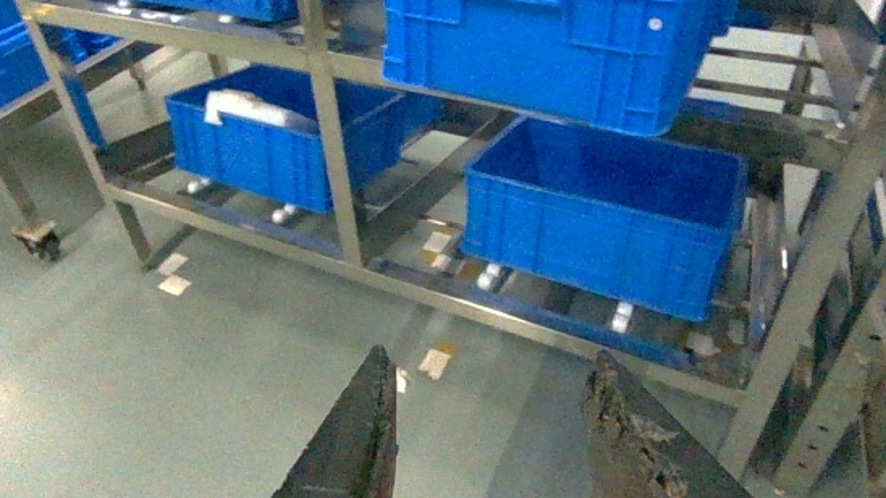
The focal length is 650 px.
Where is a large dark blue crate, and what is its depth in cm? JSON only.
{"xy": [631, 219], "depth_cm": 96.2}
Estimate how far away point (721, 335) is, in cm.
129.8
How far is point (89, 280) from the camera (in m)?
1.536
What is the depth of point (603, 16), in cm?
58.7
